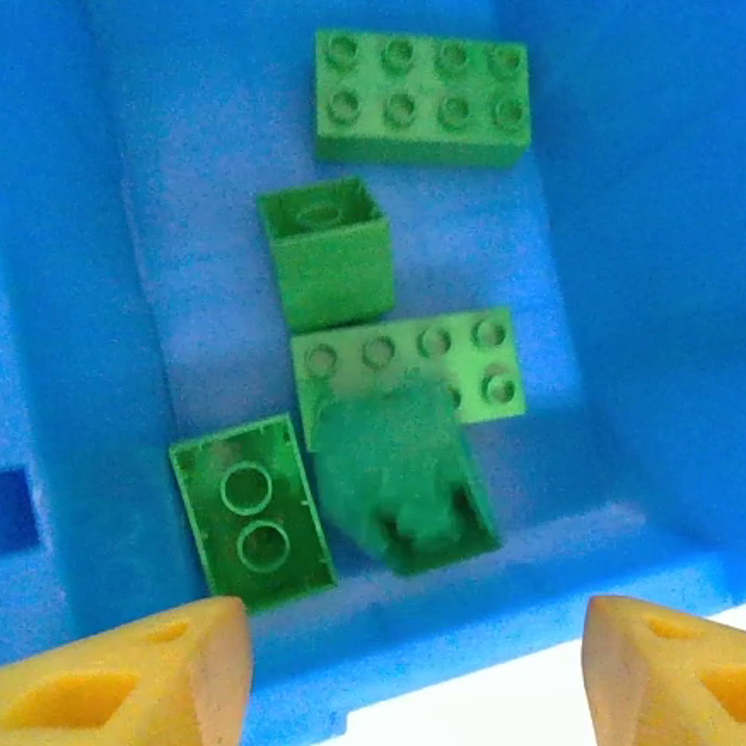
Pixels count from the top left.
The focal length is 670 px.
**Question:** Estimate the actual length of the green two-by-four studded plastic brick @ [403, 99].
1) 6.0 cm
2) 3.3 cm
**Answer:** 1

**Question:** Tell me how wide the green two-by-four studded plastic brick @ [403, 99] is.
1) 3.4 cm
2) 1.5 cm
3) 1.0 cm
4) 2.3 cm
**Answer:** 1

